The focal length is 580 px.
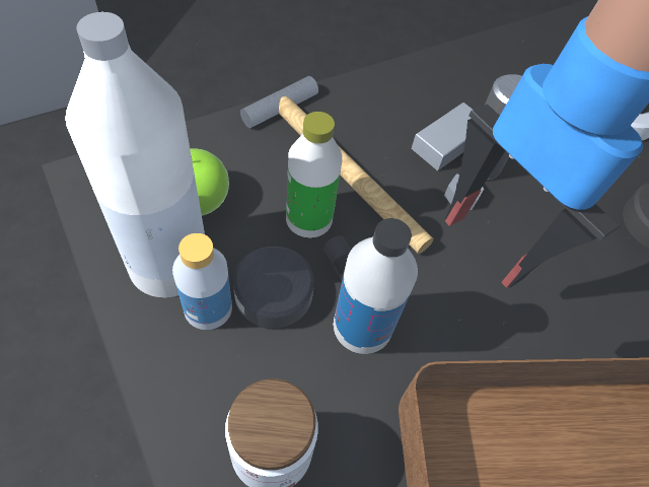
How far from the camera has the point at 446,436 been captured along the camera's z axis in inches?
22.35

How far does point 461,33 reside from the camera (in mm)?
2017

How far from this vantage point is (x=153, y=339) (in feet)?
1.967

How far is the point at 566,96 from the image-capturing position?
0.343 m

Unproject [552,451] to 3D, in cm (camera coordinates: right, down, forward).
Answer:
(22.2, 20.3, 56.8)

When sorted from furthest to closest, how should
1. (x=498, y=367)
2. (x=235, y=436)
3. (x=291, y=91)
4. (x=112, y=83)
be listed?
1. (x=291, y=91)
2. (x=498, y=367)
3. (x=235, y=436)
4. (x=112, y=83)

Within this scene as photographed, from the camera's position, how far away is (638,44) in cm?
30.4

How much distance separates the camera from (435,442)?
56.4cm

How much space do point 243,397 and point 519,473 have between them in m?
0.281

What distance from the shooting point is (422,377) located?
0.563 m

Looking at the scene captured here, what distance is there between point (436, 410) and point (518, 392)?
9.0 cm

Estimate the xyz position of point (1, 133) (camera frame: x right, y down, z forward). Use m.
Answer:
(-0.901, -0.307, 1.623)

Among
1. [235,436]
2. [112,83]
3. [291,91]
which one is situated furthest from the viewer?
[291,91]

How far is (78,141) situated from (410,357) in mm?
381

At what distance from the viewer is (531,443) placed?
0.571m

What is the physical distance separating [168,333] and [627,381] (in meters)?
0.481

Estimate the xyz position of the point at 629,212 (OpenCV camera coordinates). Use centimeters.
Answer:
(37.5, -3.8, 71.7)

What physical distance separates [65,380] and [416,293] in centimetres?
94.5

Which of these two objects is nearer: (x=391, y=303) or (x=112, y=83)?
(x=112, y=83)

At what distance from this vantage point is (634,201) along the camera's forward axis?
710 millimetres

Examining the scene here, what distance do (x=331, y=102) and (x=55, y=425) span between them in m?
0.915

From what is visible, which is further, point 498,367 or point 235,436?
point 498,367
